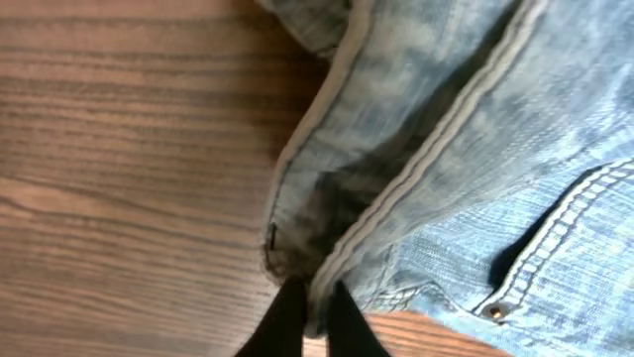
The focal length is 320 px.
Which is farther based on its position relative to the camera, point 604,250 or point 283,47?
point 604,250

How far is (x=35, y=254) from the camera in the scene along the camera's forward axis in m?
0.145

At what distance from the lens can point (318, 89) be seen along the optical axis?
0.133m

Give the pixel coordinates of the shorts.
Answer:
(426, 170)

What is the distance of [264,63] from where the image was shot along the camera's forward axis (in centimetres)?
12.9

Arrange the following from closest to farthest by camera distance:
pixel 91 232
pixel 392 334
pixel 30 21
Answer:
pixel 30 21 → pixel 91 232 → pixel 392 334

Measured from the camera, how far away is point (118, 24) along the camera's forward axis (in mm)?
122

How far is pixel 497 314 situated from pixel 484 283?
2.2cm

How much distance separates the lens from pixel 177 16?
122mm

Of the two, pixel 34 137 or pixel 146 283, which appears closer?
pixel 34 137

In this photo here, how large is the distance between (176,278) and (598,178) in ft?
0.661

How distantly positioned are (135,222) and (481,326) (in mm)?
181

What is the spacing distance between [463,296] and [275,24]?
15.4 centimetres

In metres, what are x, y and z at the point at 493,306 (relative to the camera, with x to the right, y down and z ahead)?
(0.091, 0.066, 0.165)

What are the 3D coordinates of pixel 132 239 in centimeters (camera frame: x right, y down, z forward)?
(-8.5, 2.7, 14.6)

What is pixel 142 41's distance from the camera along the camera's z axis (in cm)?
12.4

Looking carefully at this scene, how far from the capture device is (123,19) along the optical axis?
0.121m

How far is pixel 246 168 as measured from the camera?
0.140 meters
